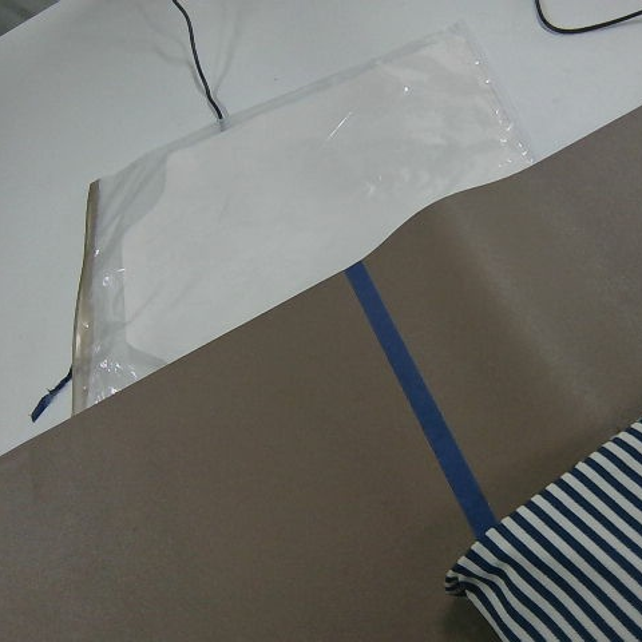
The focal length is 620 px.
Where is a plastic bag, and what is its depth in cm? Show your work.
Position in the image: (230, 220)
Edges: (77, 302), (492, 78)
Size in pixels = sqrt((492 - 77)^2 + (302 - 78)^2) = 472 px
True size: about 38.0 cm
Depth = focal length * true size / size in pixels = 620 * 38.0 / 472 = 49.9 cm
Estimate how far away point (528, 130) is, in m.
0.459
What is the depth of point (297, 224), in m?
0.478
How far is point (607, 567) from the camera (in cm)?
20.2
